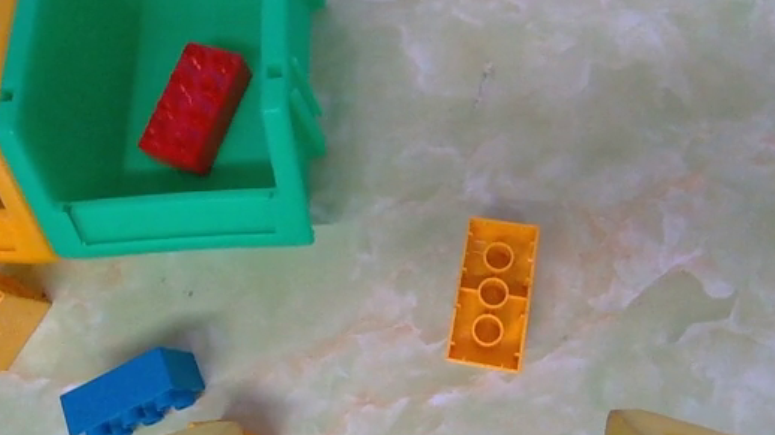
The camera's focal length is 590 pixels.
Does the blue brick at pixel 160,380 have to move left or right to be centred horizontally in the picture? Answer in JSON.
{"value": "right"}

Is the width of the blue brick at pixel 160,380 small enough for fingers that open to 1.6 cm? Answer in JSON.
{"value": false}

